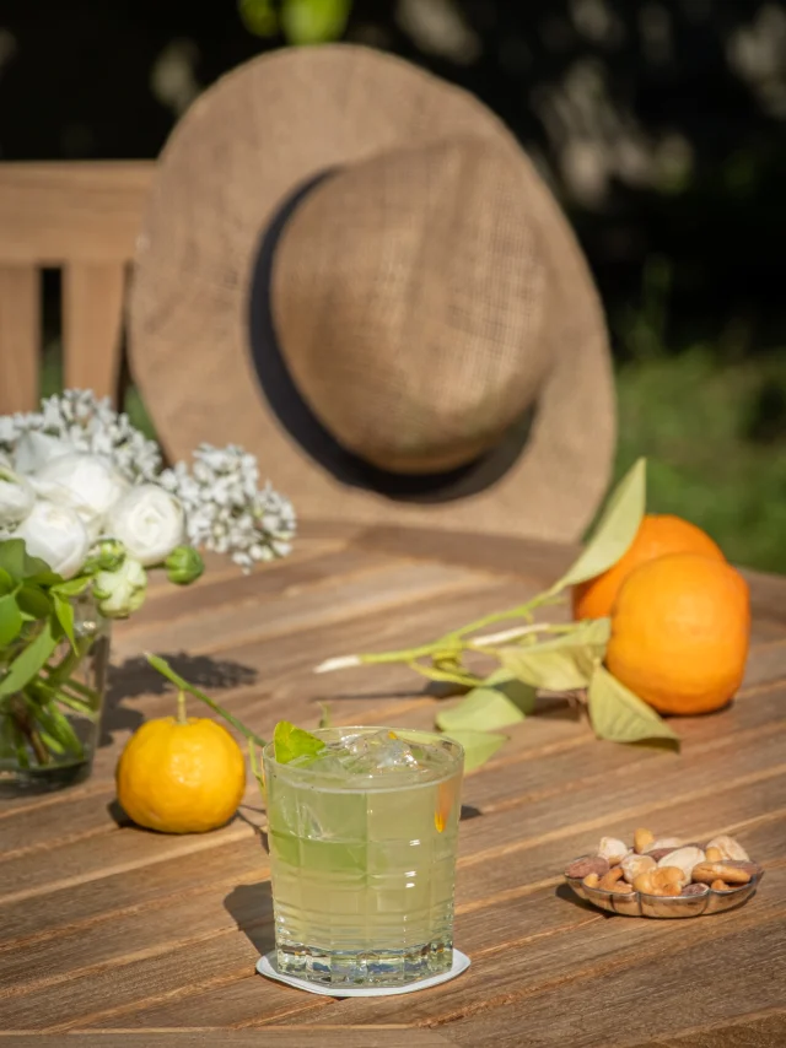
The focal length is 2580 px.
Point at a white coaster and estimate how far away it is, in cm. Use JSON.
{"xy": [360, 992], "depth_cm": 97.9}
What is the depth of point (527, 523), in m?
1.986
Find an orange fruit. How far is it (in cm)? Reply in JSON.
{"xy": [680, 633], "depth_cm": 125.5}
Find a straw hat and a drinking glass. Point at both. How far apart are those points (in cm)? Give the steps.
Straw hat: pixel (372, 302), depth ≈ 197.6 cm
Drinking glass: pixel (366, 857), depth ≈ 98.9 cm
Offset in the image plane ≈ 29.8 cm
Depth offset = 197.6 - 98.9 = 98.7 cm
Total distance = √(offset in the image plane² + depth offset²) = √(29.8² + 98.7²) = 103.1 cm
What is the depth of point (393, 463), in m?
2.011
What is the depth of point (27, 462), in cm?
114.6
